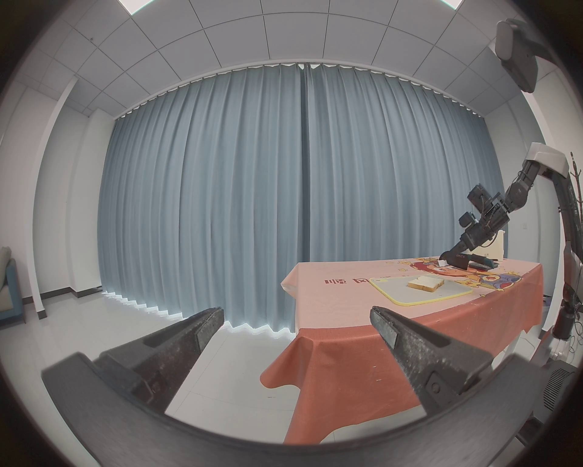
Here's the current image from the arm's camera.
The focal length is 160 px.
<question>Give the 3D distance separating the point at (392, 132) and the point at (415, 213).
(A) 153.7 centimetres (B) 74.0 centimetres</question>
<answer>(B) 74.0 centimetres</answer>
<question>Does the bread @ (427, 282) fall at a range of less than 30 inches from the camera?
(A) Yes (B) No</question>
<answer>(A) Yes</answer>
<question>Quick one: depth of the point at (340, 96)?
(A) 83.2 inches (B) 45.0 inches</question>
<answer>(B) 45.0 inches</answer>
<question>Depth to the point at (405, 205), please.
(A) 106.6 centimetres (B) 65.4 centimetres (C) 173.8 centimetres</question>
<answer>(A) 106.6 centimetres</answer>
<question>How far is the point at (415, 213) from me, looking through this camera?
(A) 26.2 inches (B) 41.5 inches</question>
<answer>(B) 41.5 inches</answer>
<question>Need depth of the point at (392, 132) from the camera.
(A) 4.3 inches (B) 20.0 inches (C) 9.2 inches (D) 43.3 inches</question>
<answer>(D) 43.3 inches</answer>
